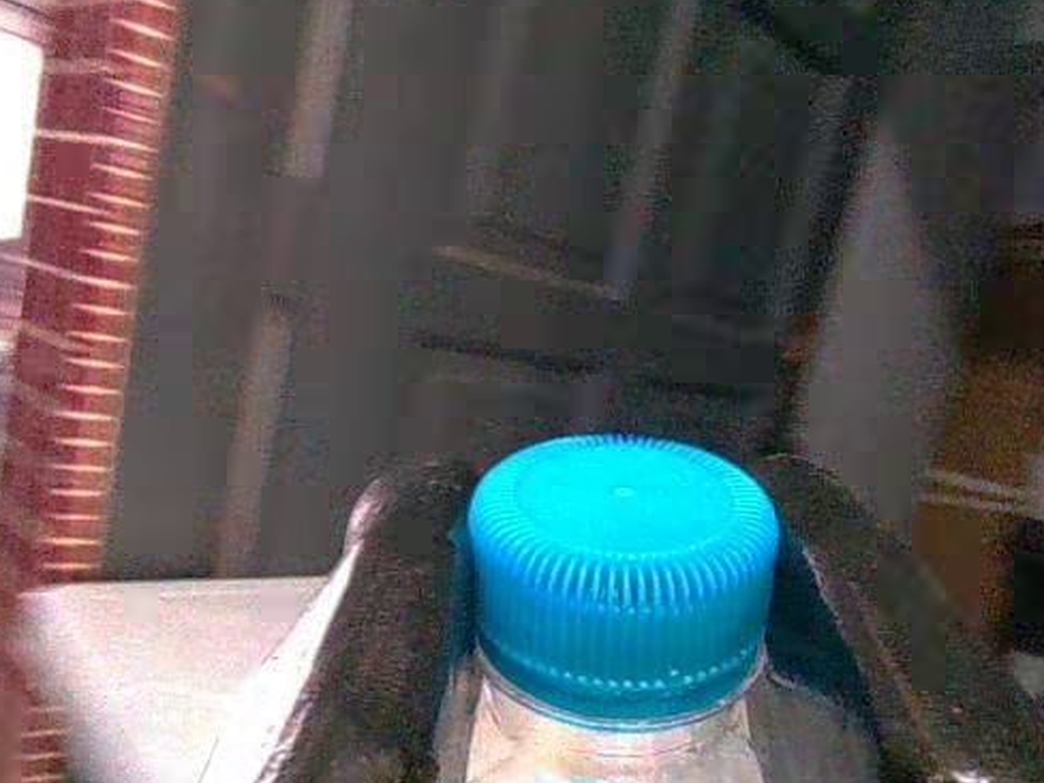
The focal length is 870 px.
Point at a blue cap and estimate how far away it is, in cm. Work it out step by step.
Location: (623, 548)
Edges: (478, 578), (771, 578)
Size in pixels = 771 − 478 = 293 px
Real size ≈ 2.6 cm
Distance = focal length × real size / size in pixels = 870 × 2.6 / 293 = 7.7 cm
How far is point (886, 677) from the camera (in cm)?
6.2
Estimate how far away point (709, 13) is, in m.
0.876
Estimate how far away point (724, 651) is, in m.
0.074
